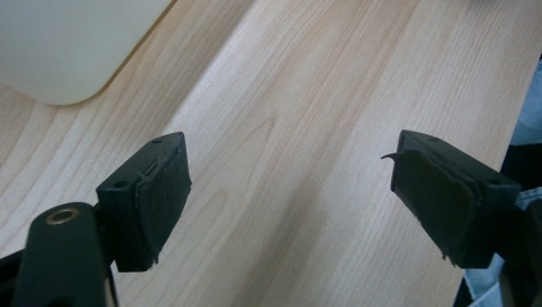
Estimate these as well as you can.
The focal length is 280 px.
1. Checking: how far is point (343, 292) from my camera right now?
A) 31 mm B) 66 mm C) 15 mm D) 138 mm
D
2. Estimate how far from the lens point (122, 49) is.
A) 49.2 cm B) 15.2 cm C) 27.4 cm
B
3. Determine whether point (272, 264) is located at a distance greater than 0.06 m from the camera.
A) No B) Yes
B
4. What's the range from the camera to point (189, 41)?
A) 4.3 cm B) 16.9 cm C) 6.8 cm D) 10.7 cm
B
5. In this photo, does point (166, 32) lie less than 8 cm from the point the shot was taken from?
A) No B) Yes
A
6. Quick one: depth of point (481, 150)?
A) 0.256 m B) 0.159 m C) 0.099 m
B
